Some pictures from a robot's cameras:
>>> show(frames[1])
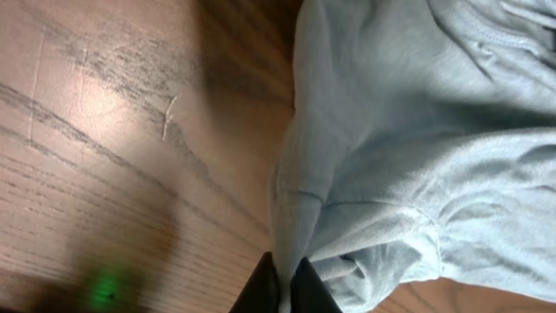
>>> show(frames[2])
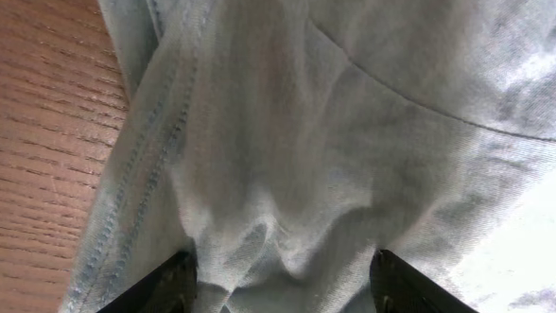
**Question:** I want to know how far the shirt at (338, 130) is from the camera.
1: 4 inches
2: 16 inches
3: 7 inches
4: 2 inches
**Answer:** 1

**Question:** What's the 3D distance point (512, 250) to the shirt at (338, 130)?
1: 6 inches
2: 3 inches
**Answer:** 2

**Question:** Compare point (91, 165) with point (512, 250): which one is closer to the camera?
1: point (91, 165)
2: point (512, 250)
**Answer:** 1

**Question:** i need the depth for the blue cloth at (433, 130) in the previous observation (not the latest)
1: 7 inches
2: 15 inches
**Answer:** 1

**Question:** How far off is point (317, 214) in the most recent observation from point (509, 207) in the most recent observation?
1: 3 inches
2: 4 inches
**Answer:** 1

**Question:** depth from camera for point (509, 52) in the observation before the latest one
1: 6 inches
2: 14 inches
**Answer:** 1

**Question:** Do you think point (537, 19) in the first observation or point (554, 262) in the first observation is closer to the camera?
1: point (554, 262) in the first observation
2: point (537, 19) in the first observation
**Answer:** 2

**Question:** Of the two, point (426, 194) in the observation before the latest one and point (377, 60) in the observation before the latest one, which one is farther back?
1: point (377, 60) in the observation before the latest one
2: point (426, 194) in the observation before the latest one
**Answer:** 2

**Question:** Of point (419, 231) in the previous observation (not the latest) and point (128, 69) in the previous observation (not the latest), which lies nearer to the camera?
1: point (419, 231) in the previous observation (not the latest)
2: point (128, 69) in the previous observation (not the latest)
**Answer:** 2

